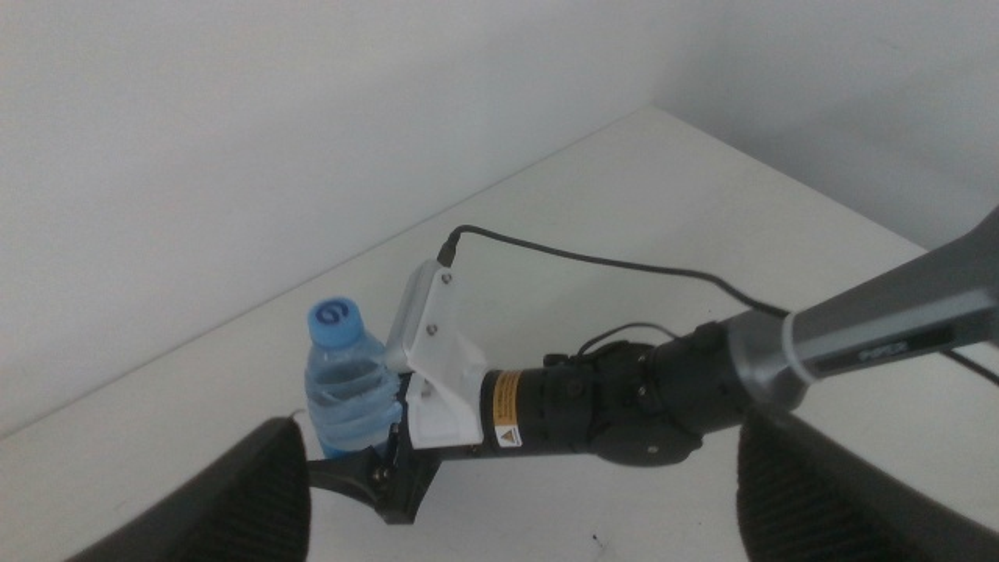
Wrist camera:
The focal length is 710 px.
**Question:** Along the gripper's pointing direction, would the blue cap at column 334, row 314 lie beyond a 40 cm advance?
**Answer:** No

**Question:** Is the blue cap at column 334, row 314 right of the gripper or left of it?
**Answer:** From the hand's current position, the blue cap at column 334, row 314 is to the left.

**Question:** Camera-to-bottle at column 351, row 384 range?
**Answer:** The bottle at column 351, row 384 appears at a camera distance of 44.8 cm.

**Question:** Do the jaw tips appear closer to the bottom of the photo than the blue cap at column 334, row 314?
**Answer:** Yes.

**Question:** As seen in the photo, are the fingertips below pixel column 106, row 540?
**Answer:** No.

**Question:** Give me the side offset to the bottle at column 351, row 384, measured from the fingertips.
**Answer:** Seen from the wrist camera, the bottle at column 351, row 384 is offset from the fingertips by 9.7 cm to the left.

